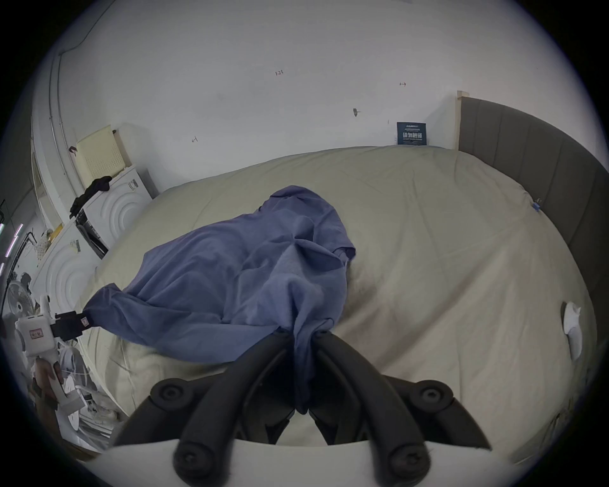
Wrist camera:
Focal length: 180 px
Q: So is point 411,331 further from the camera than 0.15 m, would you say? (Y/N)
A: Y.
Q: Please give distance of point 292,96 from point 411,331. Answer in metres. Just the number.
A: 1.029
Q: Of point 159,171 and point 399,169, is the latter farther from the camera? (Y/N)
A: N.
